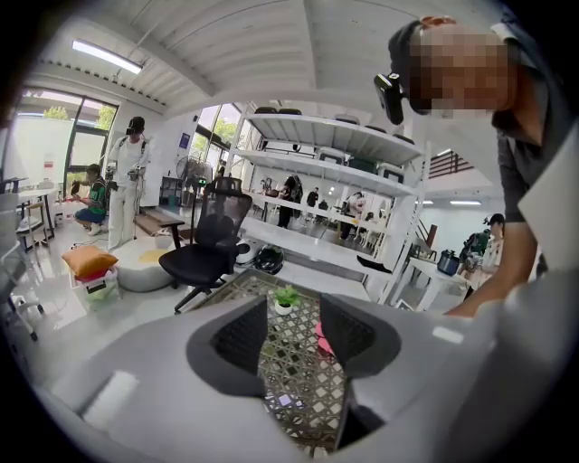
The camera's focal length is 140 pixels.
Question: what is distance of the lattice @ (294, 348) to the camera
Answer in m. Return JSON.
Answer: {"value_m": 0.334}

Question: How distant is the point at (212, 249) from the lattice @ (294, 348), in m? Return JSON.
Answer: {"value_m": 1.107}

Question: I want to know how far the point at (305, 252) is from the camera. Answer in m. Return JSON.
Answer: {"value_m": 1.272}

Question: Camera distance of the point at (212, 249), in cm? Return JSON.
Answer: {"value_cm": 114.2}

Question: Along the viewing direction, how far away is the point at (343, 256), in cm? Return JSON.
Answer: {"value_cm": 138.3}

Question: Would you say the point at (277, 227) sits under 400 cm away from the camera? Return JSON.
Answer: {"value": true}

